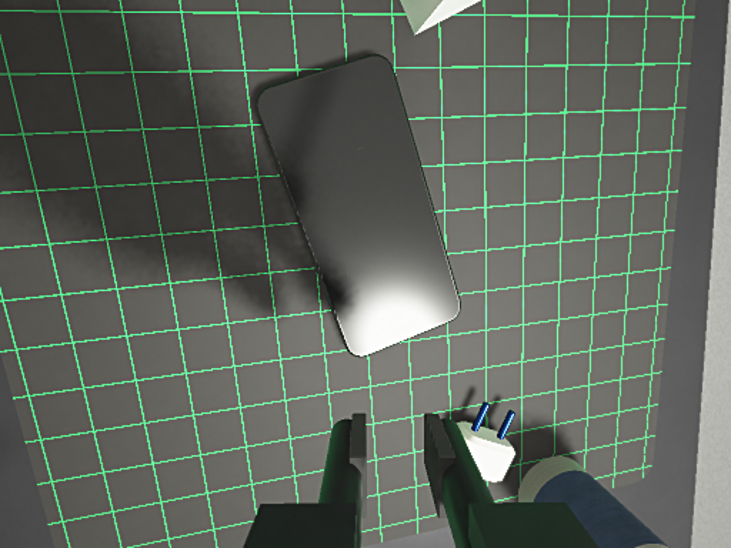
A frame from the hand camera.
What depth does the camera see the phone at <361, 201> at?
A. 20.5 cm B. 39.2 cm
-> A.
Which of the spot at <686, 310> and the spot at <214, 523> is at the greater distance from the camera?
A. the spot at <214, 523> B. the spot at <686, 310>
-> B.
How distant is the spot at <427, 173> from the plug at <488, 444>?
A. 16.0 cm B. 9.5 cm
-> A.
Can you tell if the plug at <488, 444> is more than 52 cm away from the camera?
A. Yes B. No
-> B.
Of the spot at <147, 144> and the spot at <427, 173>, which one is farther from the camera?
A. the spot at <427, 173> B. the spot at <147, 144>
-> A.
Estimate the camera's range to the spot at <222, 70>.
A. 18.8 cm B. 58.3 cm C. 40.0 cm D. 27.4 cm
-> A.
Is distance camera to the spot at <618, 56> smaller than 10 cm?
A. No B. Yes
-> A.
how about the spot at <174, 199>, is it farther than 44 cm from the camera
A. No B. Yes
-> A.
